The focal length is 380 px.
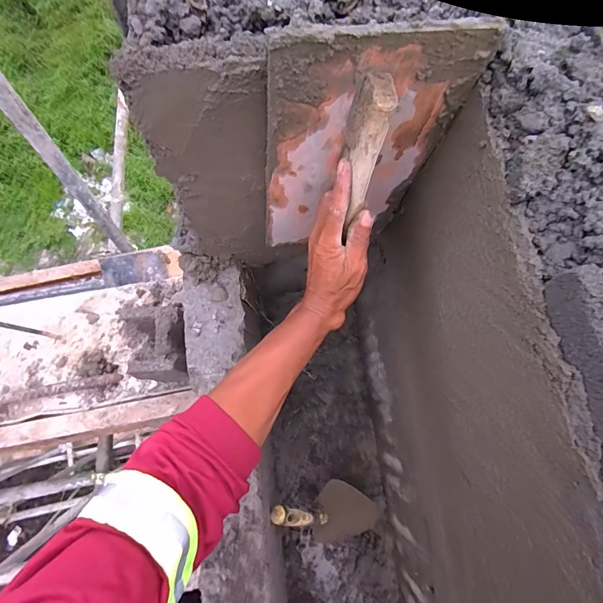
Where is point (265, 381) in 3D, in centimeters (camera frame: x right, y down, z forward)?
(-3.7, 8.3, 39.3)

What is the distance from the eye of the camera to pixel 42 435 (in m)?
0.797

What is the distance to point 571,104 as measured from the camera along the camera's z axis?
0.272 metres

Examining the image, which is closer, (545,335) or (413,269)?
(545,335)

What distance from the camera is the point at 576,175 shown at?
26.3 cm

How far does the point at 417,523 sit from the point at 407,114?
22.78 inches

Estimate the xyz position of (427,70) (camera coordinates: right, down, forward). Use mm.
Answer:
(95, -174, 286)

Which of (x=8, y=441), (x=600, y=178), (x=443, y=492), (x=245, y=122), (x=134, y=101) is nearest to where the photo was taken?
(x=600, y=178)

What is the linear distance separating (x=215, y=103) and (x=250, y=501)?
1.588 ft

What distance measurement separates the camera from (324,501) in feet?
2.389

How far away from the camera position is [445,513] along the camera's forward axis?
0.467 meters

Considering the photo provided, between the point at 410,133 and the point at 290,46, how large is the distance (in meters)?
0.151

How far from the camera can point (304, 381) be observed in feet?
2.688

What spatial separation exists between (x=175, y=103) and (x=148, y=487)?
308mm

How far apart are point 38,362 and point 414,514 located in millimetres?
838

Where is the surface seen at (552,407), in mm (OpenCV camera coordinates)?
(170, 72, 258)

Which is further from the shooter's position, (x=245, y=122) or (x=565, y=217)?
(x=245, y=122)

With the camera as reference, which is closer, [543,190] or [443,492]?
[543,190]

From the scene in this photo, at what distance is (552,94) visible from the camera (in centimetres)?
27.6

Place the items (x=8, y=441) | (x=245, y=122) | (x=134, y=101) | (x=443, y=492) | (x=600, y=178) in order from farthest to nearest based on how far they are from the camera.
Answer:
(x=8, y=441) > (x=443, y=492) > (x=245, y=122) > (x=134, y=101) > (x=600, y=178)

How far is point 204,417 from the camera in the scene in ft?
1.190

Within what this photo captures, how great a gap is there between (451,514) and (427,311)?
24.2cm

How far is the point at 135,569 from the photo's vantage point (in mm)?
257
